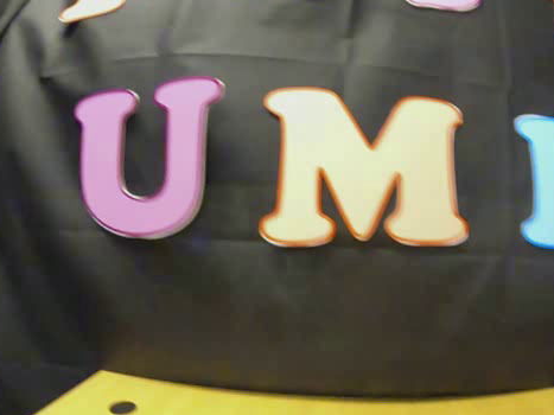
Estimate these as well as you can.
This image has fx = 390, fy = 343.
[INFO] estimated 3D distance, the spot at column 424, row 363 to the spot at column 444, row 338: 6.6 cm
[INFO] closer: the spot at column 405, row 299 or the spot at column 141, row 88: The spot at column 405, row 299
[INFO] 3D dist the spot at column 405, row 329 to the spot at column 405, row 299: 6.3 cm
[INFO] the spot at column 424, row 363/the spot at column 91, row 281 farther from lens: The spot at column 91, row 281
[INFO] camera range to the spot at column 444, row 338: 57.8 cm
